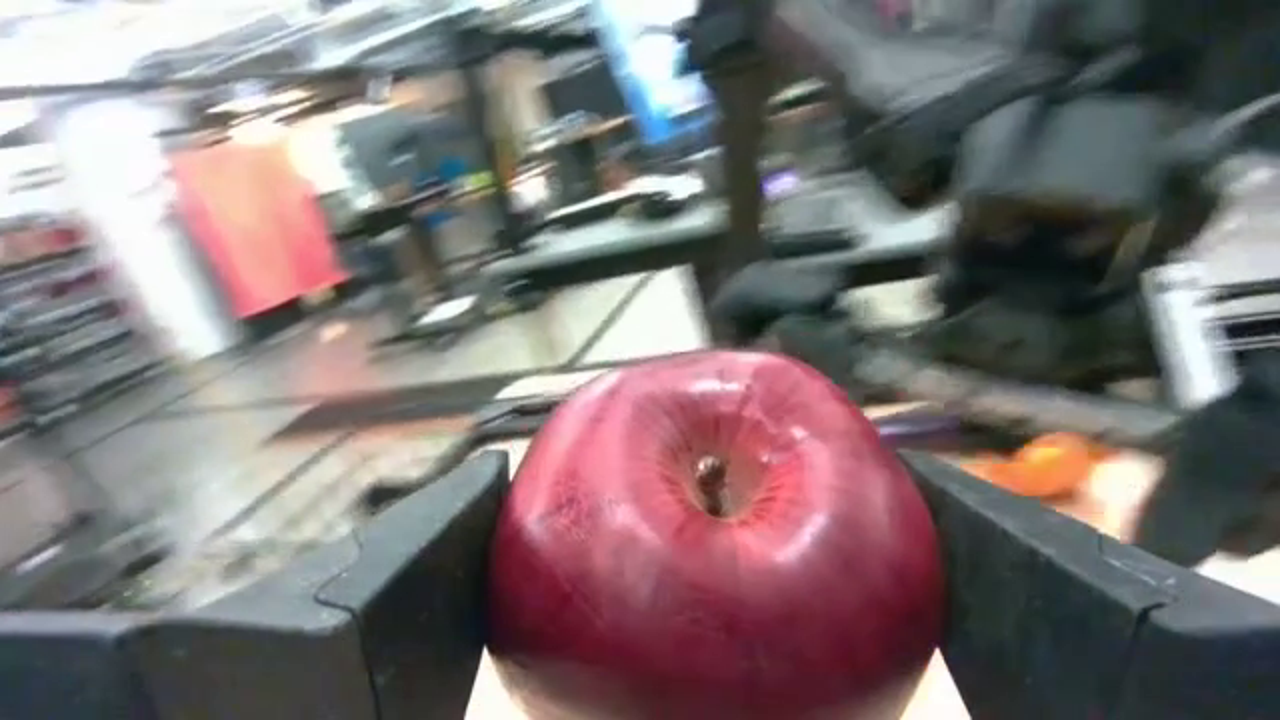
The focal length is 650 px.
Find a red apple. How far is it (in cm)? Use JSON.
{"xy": [717, 571], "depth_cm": 7.9}
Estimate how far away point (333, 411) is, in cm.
388.9
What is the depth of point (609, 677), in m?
0.078
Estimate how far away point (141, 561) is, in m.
2.758
